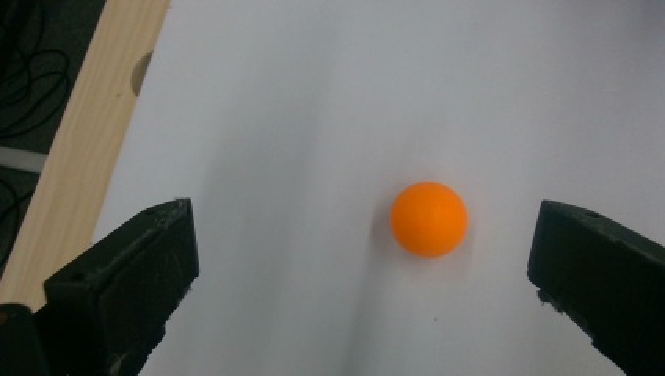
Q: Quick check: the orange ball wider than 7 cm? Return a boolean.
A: false
